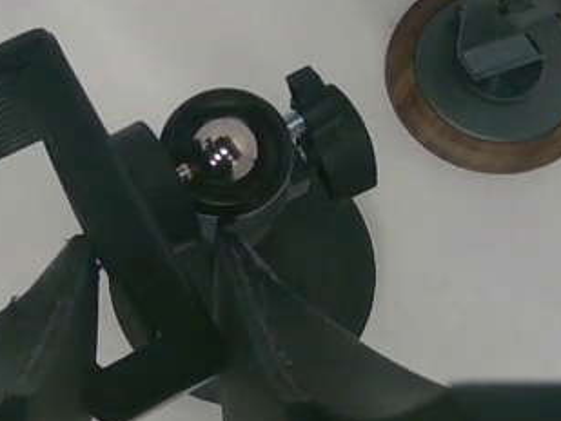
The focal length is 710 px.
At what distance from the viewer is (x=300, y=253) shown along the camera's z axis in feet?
0.997

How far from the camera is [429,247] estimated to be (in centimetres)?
31.7

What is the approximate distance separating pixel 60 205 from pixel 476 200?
0.183m

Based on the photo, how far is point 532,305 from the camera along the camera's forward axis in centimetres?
31.3

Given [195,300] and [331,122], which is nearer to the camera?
[195,300]

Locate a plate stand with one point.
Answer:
(525, 13)

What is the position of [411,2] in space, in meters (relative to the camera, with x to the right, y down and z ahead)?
(0.060, -0.098, 0.340)

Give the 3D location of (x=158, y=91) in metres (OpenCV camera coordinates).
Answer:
(-0.057, -0.056, 0.327)

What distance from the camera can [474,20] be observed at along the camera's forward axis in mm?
259

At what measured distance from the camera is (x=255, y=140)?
0.488 ft

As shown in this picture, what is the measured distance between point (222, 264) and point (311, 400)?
60 millimetres

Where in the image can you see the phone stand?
(220, 158)

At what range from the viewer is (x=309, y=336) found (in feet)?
0.308

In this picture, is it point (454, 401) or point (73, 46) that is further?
point (73, 46)

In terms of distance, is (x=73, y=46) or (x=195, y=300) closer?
(x=195, y=300)

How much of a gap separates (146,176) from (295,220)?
0.176 m

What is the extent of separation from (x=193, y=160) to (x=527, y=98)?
21.6 centimetres

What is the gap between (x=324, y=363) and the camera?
0.084 m

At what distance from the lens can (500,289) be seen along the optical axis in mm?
314
